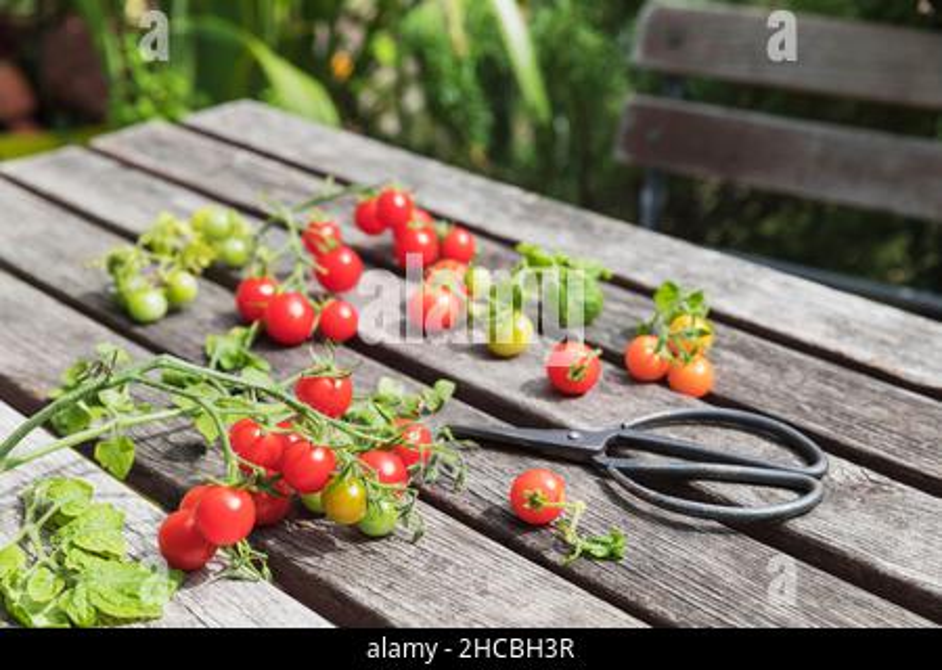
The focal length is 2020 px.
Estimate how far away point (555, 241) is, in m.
1.201
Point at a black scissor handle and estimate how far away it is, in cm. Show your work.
Position in the image: (719, 474)
Edges: (597, 463), (819, 501)
Size in pixels = sqrt((819 - 597)**2 + (501 - 463)**2) = 225 px
Real size ~ 10.2 cm
Distance from the camera = focal length * real size / size in pixels = 2020 * 10.2 / 225 = 91.6 cm
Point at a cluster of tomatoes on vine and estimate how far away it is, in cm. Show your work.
Position in the image: (302, 478)
Edges: (160, 530), (430, 430)
Size in pixels = sqrt((430 - 160)**2 + (530 - 430)**2) = 288 px
Real size ~ 12.3 cm
Distance from the camera = focal length * real size / size in pixels = 2020 * 12.3 / 288 = 86.3 cm
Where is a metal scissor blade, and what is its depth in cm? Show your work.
Position in the image: (539, 440)
Edges: (451, 430), (603, 447)
Size in pixels = sqrt((603 - 451)**2 + (447 - 430)**2) = 153 px
Real size ~ 7.2 cm
Distance from the camera = focal length * real size / size in pixels = 2020 * 7.2 / 153 = 95.1 cm
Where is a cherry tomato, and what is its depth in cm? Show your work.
Position in the image: (225, 516)
Edges: (214, 543), (237, 488)
Size in pixels = sqrt((237 - 214)**2 + (543 - 488)**2) = 60 px
Real size ~ 2.4 cm
Distance from the camera = focal length * real size / size in pixels = 2020 * 2.4 / 60 = 80.8 cm
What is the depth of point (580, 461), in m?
0.944
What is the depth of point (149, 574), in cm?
84.4
